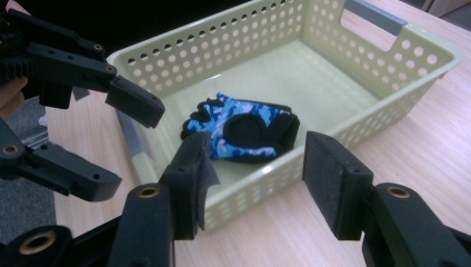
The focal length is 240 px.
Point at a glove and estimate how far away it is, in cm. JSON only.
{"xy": [252, 127], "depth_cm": 26.8}
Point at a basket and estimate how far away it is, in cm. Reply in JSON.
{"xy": [273, 51], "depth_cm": 36.9}
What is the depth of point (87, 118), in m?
0.324
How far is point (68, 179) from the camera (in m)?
0.121
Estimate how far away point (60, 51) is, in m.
0.155
